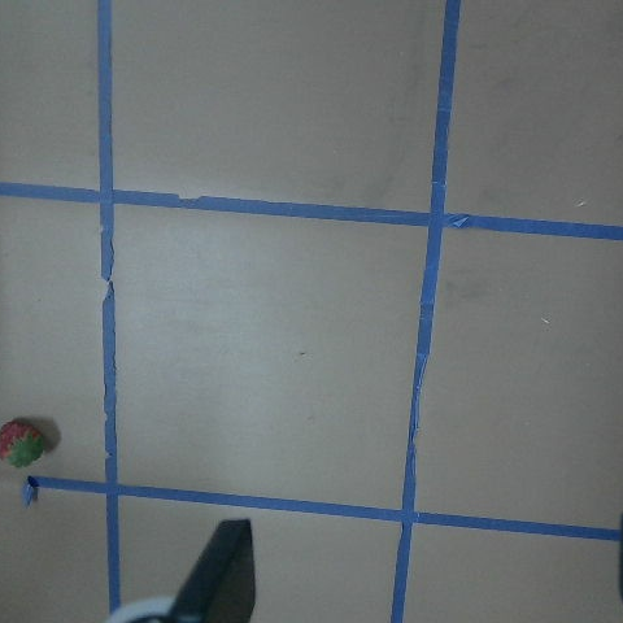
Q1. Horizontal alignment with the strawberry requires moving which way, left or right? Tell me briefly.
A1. With the gripper as reference, the strawberry sits to the left.

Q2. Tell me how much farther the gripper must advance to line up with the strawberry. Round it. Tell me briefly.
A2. Along the tool axis, the strawberry sits beyond the tool tip by 30cm.

